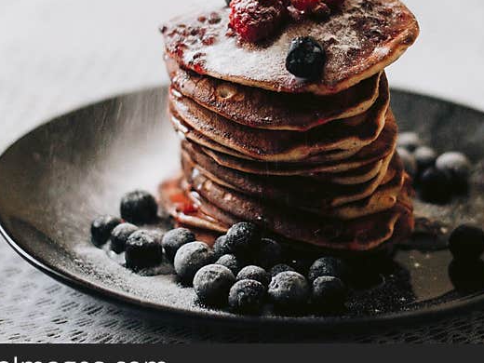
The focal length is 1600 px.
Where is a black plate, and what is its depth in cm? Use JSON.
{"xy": [406, 288], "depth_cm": 59.9}
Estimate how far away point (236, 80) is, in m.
0.601
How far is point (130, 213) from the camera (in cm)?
64.7
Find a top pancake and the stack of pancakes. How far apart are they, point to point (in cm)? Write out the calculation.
Top pancake: pixel (265, 60), depth ≈ 60.4 cm
Stack of pancakes: pixel (291, 128), depth ≈ 59.6 cm
Offset in the image plane ≈ 2.8 cm
Depth offset = 60.4 − 59.6 = 0.8 cm
Total distance = √(offset in the image plane² + depth offset²) = √(2.8² + 0.8²) = 2.9 cm
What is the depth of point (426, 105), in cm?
73.3
